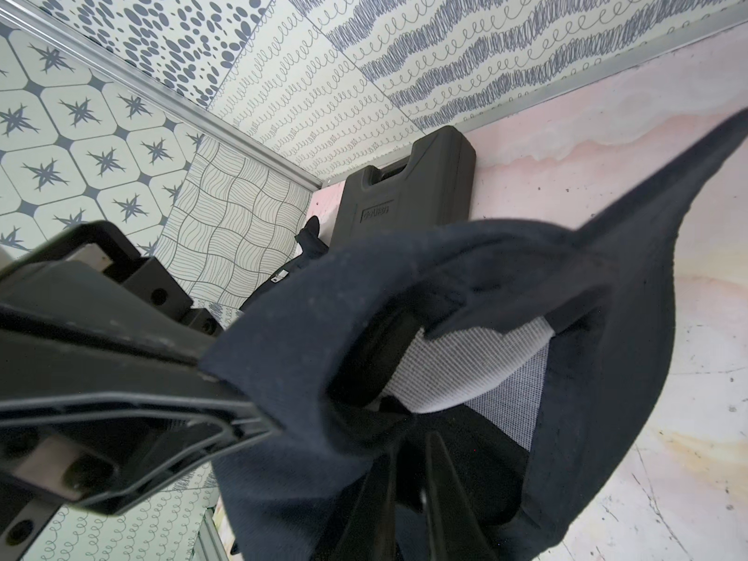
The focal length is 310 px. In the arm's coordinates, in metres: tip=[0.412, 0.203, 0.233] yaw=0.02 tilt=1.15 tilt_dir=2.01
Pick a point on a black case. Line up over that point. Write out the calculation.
Black case: at (412, 195)
Spot straight below the gripper: (408, 453)
Gap right in the picture ≈ -0.122 m
Gap up in the picture ≈ 0.272 m
Picture right, in the arm's axes = (cos(yaw), sin(yaw)) = (cos(0.02), sin(0.02)) = (1.000, 0.020)
Picture up, in the arm's axes = (-sin(yaw), cos(yaw)) = (-0.020, 1.000)
Move = gap right × picture right + gap up × picture up = -0.122 × (1.000, 0.020) + 0.272 × (-0.020, 1.000) = (-0.127, 0.270) m
Goal = tip + move = (0.412, 0.203) + (-0.127, 0.270) = (0.285, 0.473) m
Length of the move = √((-0.127)² + 0.270²) = 0.298 m
Lined up already (within 0.02 m)? 0.298 ≥ 0.02, so no
